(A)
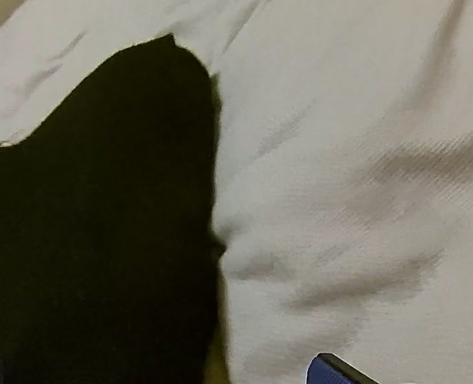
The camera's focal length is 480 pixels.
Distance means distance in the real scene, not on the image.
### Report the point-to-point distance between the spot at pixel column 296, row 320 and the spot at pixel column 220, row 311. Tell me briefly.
~40 mm

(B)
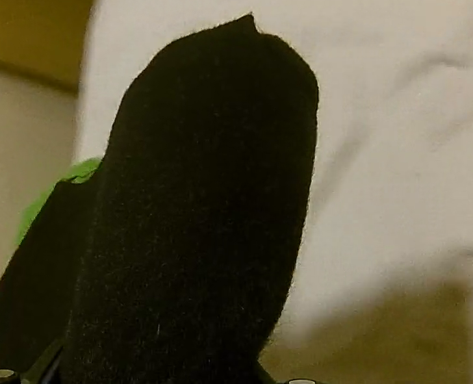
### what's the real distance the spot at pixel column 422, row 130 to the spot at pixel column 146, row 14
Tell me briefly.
678 mm or so.

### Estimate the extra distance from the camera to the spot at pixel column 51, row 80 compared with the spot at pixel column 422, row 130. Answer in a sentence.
The spot at pixel column 51, row 80 sits 1709 mm further back.

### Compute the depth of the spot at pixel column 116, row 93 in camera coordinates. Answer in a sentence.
The camera is 916 mm from the spot at pixel column 116, row 93.

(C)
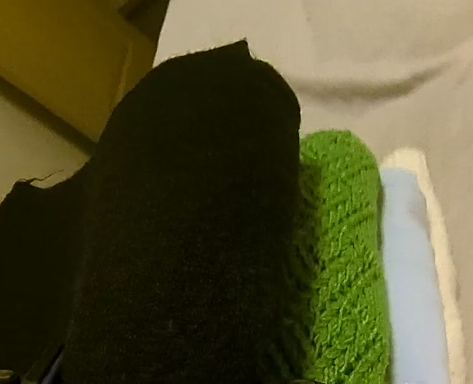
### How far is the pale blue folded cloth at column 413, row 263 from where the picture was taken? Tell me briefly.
Maybe 243 mm.

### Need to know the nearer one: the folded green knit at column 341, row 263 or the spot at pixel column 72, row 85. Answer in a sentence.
It's the folded green knit at column 341, row 263.

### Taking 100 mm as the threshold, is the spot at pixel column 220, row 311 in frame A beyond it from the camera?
Yes.

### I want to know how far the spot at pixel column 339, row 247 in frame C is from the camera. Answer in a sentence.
It's roughly 210 mm from the lens.

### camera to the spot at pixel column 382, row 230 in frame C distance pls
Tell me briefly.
Depth: 256 mm.

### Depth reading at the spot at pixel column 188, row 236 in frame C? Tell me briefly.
Close to 120 mm.

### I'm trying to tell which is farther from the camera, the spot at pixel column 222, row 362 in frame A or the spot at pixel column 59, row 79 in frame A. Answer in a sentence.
It would be the spot at pixel column 59, row 79 in frame A.

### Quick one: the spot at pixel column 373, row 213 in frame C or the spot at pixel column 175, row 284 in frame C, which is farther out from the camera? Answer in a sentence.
That's the spot at pixel column 373, row 213 in frame C.

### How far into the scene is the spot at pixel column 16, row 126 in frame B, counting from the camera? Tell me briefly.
Roughly 1992 mm.

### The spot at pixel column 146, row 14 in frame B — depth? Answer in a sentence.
The depth is 909 mm.

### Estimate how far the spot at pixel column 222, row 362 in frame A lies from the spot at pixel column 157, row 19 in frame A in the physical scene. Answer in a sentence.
That's roughly 382 mm.

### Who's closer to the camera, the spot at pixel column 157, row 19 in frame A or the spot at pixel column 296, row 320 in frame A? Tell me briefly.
the spot at pixel column 296, row 320 in frame A

